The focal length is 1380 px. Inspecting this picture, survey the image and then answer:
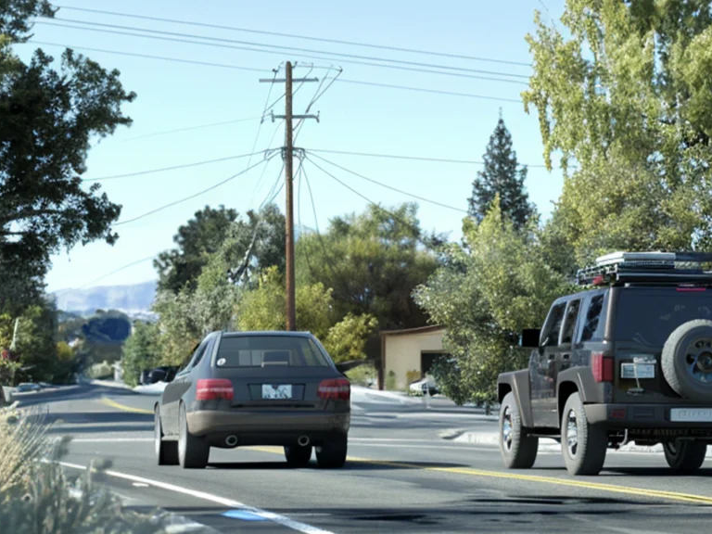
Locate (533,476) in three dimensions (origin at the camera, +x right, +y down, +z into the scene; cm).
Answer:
(192, 228, 1487)

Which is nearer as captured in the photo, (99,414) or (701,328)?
(701,328)

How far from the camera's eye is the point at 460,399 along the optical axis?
33.1 m

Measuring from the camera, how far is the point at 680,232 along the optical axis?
105 feet

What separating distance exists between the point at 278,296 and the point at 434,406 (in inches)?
519

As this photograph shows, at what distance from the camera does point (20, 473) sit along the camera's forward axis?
9892mm

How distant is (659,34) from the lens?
42.4 metres

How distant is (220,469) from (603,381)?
16.2 ft

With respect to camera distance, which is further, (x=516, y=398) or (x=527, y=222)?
(x=527, y=222)

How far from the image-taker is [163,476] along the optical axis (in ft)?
49.6

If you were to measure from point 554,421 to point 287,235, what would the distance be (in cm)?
2722

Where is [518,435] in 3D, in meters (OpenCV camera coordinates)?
(1.96, 2.03, 16.55)

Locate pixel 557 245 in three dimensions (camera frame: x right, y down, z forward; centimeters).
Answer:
(509, -55, 3461)

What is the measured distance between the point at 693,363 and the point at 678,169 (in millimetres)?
25560

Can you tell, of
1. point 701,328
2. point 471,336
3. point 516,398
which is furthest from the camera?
point 471,336

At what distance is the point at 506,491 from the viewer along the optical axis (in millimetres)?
12917

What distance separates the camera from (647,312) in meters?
14.4

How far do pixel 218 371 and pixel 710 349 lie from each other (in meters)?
5.46

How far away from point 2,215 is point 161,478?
2652 centimetres

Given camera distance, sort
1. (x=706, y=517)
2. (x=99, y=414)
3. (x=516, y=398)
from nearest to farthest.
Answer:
(x=706, y=517), (x=516, y=398), (x=99, y=414)

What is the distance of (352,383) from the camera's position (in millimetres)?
75398

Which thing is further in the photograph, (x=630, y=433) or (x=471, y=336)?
(x=471, y=336)

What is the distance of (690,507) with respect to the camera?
11.2 m
